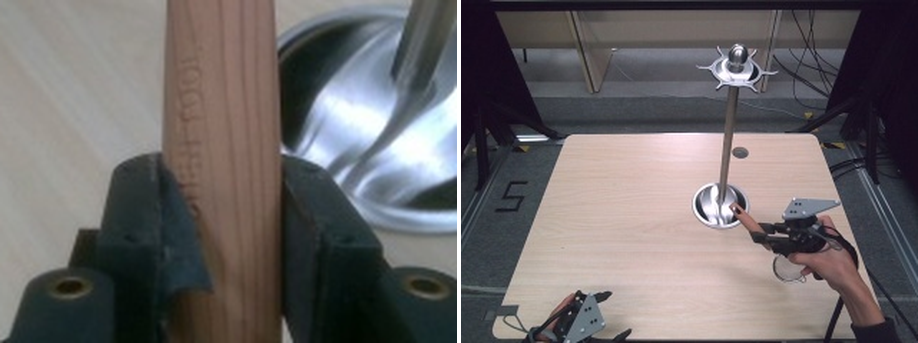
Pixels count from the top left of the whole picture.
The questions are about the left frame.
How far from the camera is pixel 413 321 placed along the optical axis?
0.212 ft

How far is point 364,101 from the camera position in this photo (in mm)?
274

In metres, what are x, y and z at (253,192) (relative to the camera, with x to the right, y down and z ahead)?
(0.004, 0.003, 0.089)

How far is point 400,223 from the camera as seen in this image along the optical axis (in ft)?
0.783

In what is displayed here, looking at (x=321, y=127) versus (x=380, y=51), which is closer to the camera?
(x=321, y=127)

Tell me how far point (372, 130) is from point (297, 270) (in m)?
0.194

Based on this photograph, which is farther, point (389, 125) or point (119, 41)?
point (119, 41)

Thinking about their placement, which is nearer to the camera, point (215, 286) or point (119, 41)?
point (215, 286)

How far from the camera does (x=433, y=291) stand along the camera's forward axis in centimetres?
7.3

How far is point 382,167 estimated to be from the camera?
0.255m

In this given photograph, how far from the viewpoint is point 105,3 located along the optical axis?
0.330 m

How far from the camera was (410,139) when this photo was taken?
0.861ft

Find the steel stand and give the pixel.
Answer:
(440, 112)

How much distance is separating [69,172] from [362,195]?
0.134m

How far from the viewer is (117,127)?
0.274 metres

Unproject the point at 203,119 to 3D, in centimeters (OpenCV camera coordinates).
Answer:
(-0.4, -0.9, 9.0)

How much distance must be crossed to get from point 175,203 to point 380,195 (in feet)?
0.572

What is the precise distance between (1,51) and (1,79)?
0.024 m
